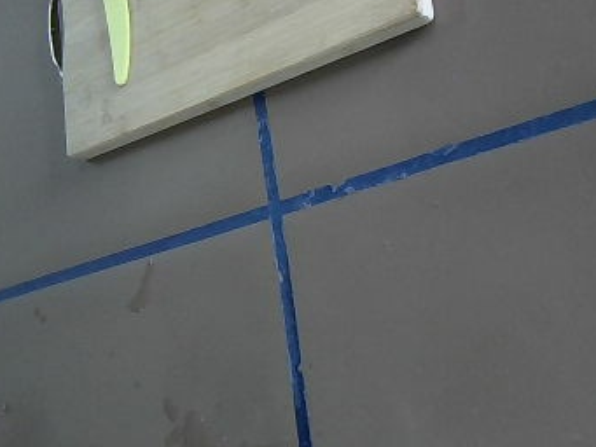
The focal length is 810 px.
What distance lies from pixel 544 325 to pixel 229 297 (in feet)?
0.737

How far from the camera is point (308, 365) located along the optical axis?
514 millimetres

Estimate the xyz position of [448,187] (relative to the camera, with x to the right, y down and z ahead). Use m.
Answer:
(0.086, -0.020, 0.459)

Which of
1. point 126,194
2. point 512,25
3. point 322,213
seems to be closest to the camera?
point 512,25

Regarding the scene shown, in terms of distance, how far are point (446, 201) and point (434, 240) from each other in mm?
23

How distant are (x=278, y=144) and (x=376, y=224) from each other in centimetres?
9.6

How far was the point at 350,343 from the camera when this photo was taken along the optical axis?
49.5cm

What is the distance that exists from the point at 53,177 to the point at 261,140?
22.9cm

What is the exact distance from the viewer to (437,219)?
1.515 feet

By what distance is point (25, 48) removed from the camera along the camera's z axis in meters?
0.736

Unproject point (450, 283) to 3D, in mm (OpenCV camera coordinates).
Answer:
(86, 34, 454)

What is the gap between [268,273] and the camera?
54.0cm

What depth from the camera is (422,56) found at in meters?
0.475

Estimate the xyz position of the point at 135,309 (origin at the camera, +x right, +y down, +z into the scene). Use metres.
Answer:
(-0.119, 0.063, 0.618)

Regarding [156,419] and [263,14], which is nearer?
[263,14]

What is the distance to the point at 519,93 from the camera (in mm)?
433

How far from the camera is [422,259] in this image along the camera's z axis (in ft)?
1.531

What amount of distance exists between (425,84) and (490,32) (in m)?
0.049

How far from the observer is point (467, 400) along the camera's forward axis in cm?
44.3

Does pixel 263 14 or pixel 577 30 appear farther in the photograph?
pixel 263 14

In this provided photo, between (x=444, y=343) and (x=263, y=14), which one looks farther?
(x=263, y=14)

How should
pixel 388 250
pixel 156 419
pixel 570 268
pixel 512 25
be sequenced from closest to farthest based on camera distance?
1. pixel 570 268
2. pixel 512 25
3. pixel 388 250
4. pixel 156 419

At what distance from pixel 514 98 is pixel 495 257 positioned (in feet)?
0.291
